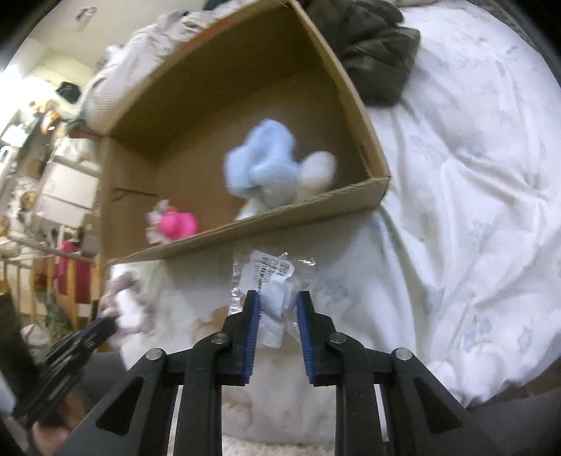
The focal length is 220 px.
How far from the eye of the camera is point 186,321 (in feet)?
0.748

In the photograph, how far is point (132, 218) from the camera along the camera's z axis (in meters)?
0.239

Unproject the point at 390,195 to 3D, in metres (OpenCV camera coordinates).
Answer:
(0.095, -0.040, 0.163)

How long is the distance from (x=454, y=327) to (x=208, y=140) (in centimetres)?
32.8

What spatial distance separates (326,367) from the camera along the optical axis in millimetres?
66

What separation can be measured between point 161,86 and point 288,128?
0.502 ft

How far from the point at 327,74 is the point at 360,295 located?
0.745 ft

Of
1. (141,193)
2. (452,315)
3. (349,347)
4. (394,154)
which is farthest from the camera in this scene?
(141,193)

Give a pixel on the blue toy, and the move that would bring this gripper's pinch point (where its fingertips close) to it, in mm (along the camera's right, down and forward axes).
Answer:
[267,164], offset (-9, -89, 8)

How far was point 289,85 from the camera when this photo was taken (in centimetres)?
20.0

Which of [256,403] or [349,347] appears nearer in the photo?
[349,347]

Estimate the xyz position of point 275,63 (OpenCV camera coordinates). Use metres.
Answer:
(-0.003, -0.193, 0.173)

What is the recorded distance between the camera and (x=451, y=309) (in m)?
0.120

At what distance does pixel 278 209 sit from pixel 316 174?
5.1 cm

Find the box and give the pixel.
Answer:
(245,228)

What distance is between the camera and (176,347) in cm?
22.6

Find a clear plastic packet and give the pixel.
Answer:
[269, 280]

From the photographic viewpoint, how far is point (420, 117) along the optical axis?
15.8 cm

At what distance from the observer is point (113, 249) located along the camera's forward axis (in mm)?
204

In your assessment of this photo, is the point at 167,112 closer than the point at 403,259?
No
